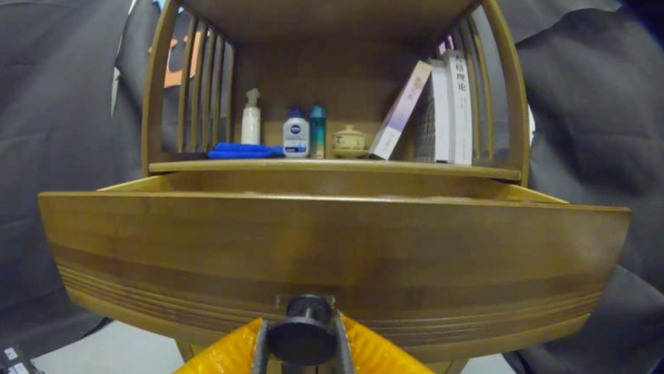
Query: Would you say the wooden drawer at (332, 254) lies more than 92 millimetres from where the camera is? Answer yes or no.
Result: Yes.
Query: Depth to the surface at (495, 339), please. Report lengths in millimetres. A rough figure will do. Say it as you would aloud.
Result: One hundred eighty-one millimetres.
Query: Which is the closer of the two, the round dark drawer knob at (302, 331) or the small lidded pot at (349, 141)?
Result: The round dark drawer knob.
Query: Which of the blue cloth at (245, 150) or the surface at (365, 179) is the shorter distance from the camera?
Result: The surface at (365, 179).
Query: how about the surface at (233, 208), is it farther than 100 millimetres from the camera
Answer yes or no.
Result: Yes.
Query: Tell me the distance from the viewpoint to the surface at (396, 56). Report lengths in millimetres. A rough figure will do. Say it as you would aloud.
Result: Six hundred sixty-two millimetres.
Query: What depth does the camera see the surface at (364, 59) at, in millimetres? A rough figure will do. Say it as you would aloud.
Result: Six hundred seventy millimetres.
